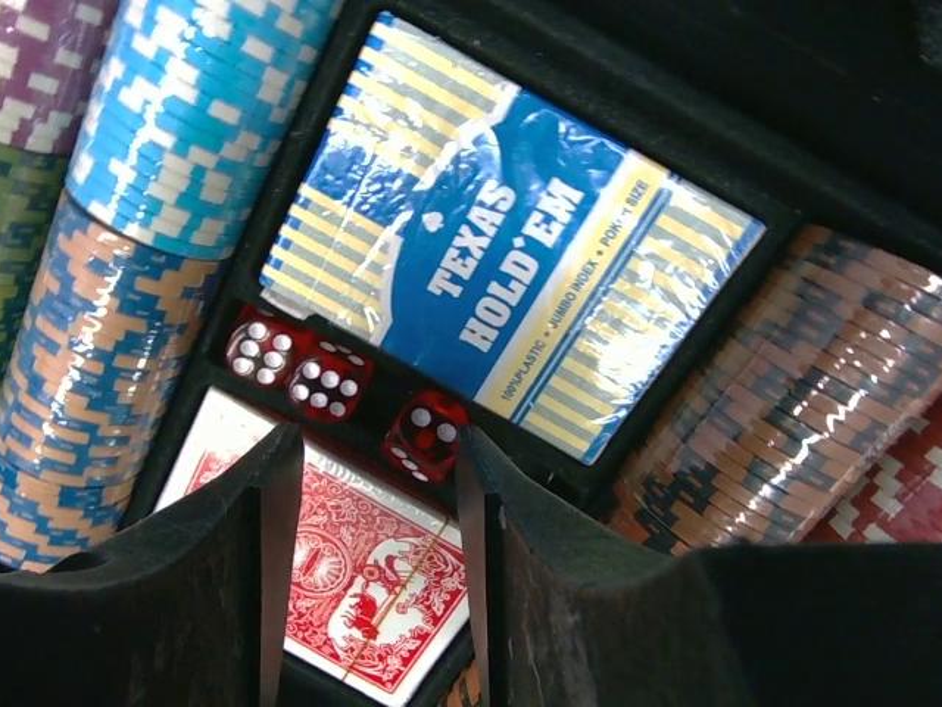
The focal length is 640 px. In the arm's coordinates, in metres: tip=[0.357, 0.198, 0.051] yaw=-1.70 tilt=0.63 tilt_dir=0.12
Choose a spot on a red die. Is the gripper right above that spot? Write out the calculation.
Red die: pixel (420, 442)
Spot straight below the gripper: (388, 426)
Gap right in the image ~ 0.008 m
Gap up in the image ~ -0.004 m
Image right, in the arm's axes = (cos(yaw), sin(yaw)) = (cos(-1.70), sin(-1.70)) = (-0.129, -0.992)
Image up, in the arm's axes = (-sin(yaw), cos(yaw)) = (0.992, -0.129)
Move = gap right * image right + gap up * image up = 0.008 * (-0.129, -0.992) + (-0.004) * (0.992, -0.129) = (-0.005, -0.007) m
Goal = tip + move = (0.357, 0.198) + (-0.005, -0.007) = (0.352, 0.191) m
Distance to move = sqrt((-0.005)**2 + (-0.007)**2) = 0.009 m
Lined up (within 0.02 m)? 0.009 < 0.02, so yes
